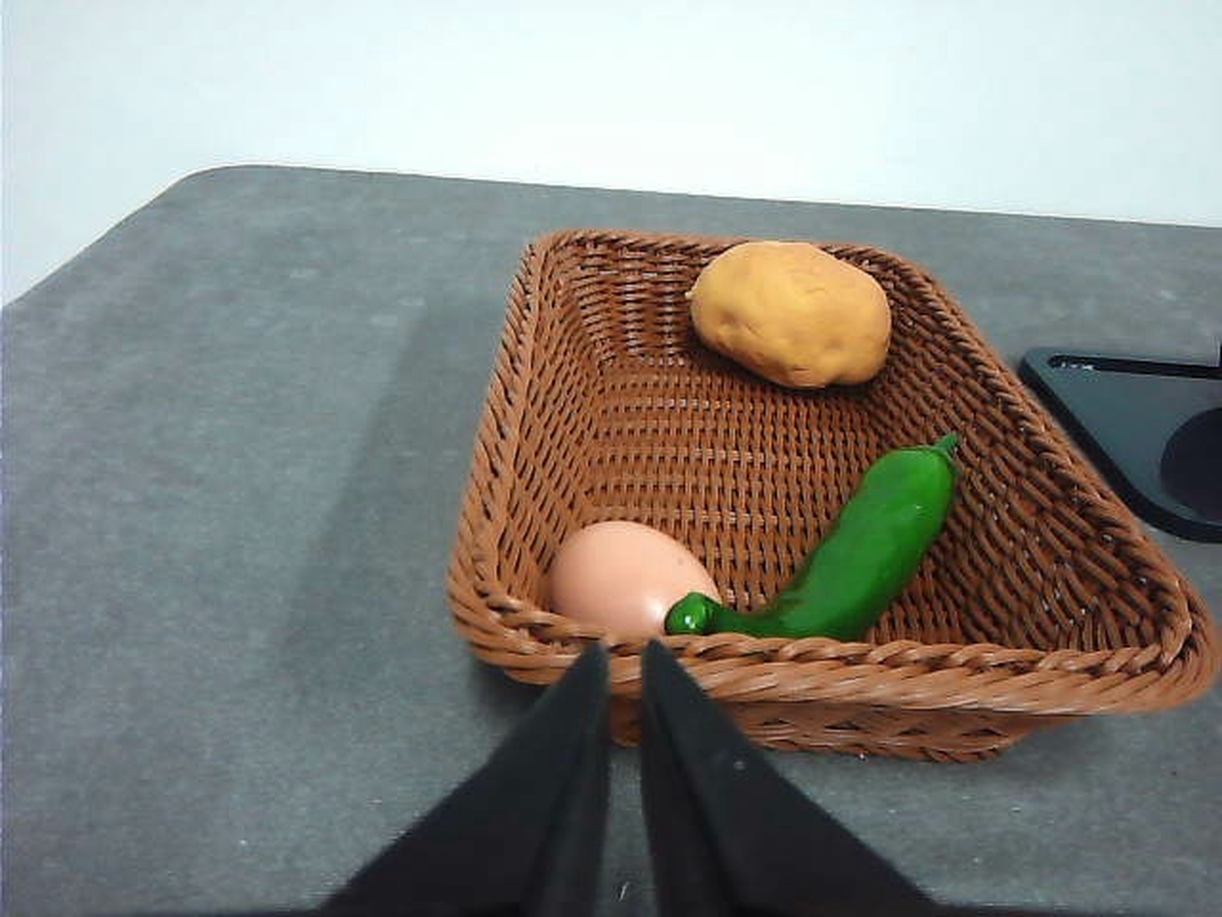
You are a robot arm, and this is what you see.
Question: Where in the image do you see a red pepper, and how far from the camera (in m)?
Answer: not visible

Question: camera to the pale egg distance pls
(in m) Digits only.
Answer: 0.241

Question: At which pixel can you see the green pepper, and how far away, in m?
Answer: [850, 554], 0.272 m

